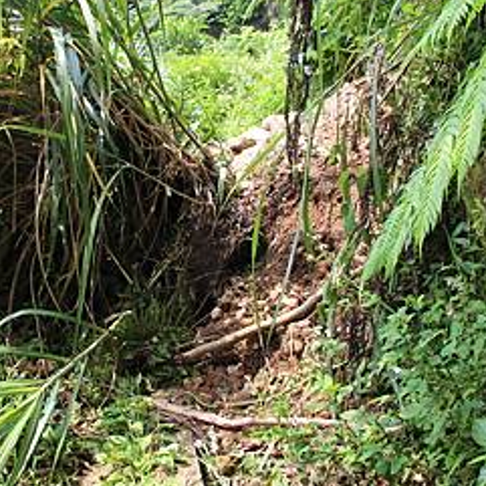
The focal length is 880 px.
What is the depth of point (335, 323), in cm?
335.1
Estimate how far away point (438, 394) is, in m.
2.841
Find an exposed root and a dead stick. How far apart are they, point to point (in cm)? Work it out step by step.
Exposed root: pixel (249, 331), depth ≈ 370.4 cm
Dead stick: pixel (236, 420), depth ≈ 332.2 cm
Difference in the image plane ≈ 29.5 cm
Depth difference = 370.4 - 332.2 = 38.2 cm
Distance = √(difference in the image plane² + depth difference²) = √(29.5² + 38.2²) = 48.3 cm
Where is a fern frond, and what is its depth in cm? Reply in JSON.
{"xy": [448, 152], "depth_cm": 214.5}
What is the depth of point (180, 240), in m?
4.117
